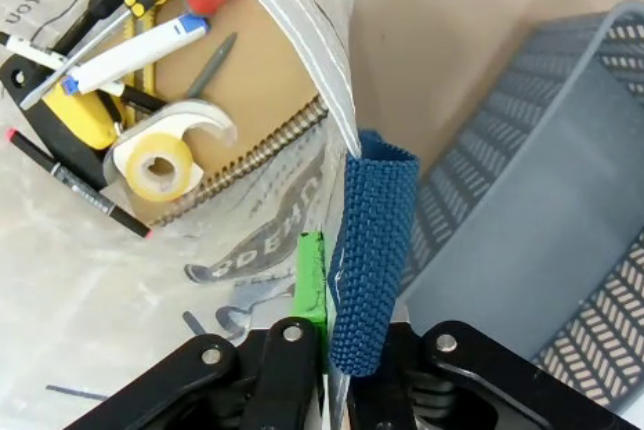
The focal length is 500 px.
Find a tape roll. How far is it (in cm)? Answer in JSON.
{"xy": [156, 184], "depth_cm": 25.6}
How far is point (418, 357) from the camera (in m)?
0.099
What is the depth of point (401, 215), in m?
0.083
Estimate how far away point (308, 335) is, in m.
0.099
